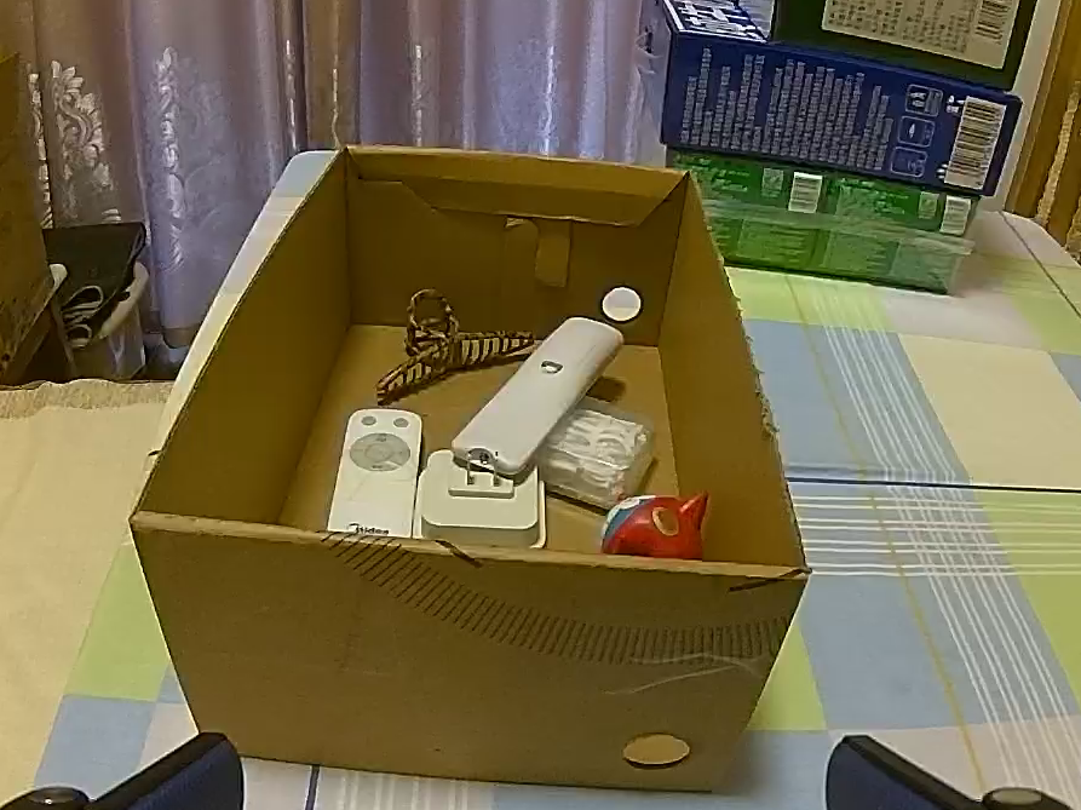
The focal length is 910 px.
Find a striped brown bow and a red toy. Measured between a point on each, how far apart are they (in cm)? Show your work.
Striped brown bow: pixel (442, 348), depth ≈ 53.9 cm
Red toy: pixel (656, 523), depth ≈ 37.1 cm
Offset across the image ≈ 15.0 cm
Depth offset = 53.9 − 37.1 = 16.8 cm
Total distance = √(offset across the image² + depth offset²) = √(15.0² + 16.8²) = 22.5 cm
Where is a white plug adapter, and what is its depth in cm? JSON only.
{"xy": [482, 507], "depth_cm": 43.3}
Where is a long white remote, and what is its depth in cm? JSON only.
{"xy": [545, 390], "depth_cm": 47.7}
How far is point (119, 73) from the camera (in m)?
1.451
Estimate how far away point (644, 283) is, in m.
0.562
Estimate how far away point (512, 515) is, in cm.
43.1
